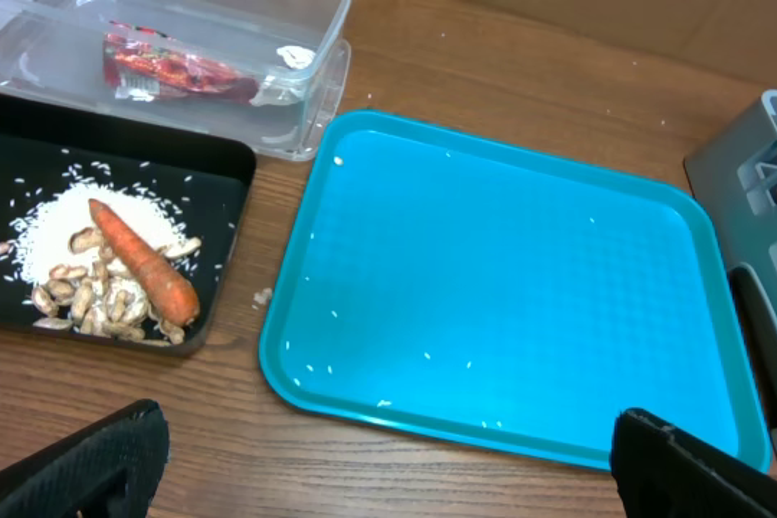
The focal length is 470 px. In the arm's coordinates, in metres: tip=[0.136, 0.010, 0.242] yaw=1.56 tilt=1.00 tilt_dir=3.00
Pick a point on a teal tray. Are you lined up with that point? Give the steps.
Teal tray: at (507, 274)
Spot straight below the gripper: (314, 499)
Error right in the picture ≈ 0.156 m
Error up in the picture ≈ 0.186 m
Picture right, in the arm's axes = (cos(yaw), sin(yaw)) = (cos(1.56), sin(1.56)) = (0.011, 1.000)
Picture up, in the arm's axes = (-sin(yaw), cos(yaw)) = (-1.000, 0.011)
Move = error right × picture right + error up × picture up = 0.156 × (0.011, 1.000) + 0.186 × (-1.000, 0.011) = (-0.184, 0.158) m
Target = tip + move = (0.136, 0.010) + (-0.184, 0.158) = (-0.048, 0.168) m
Length of the move = √((-0.184)² + 0.158²) = 0.243 m
Lined up (within 0.02 m)? 0.243 ≥ 0.02, so no
